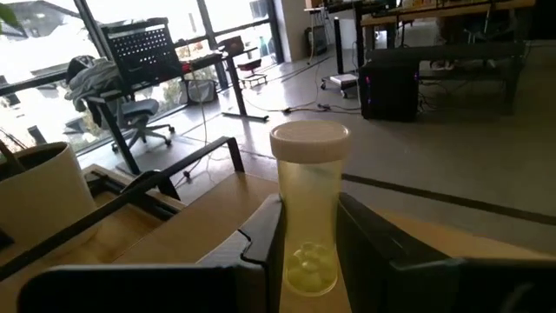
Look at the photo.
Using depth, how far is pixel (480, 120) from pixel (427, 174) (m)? 0.96 meters
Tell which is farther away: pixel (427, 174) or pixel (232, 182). pixel (427, 174)
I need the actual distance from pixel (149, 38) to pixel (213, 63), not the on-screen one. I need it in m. 0.61 meters
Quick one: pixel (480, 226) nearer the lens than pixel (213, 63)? yes
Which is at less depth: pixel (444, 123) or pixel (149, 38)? pixel (149, 38)
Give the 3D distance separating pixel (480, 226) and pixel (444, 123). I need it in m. 1.23 meters
